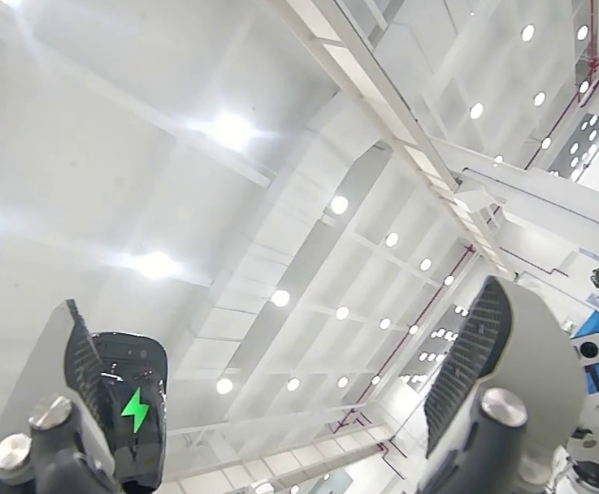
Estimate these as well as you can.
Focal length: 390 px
<question>Less than 1000 centimetres between the lens and the surface at (589, 145)? Return a boolean.</question>
<answer>true</answer>
<question>Less than 400 centimetres between the lens and the surface at (558, 256)? Return a boolean.</question>
<answer>false</answer>
<question>Less than 500 centimetres between the lens and the surface at (59, 8)? Return a boolean.</question>
<answer>true</answer>
<question>Less than 20 centimetres between the lens and the surface at (476, 365)? Return a boolean.</question>
<answer>true</answer>
<question>Less than 1000 centimetres between the lens and the surface at (345, 288)? Return a boolean.</question>
<answer>true</answer>
<question>Less than 180 centimetres between the lens and the surface at (95, 69)? Return a boolean.</question>
<answer>false</answer>
<question>Please tell me the depth of the surface at (573, 473) as seen from the camera. [centimeters]</question>
<answer>38 centimetres, roughly.</answer>
<question>how far apart the surface at (95, 69) and the surface at (345, 288)
[centimeters]</question>
<answer>412 centimetres or so.</answer>
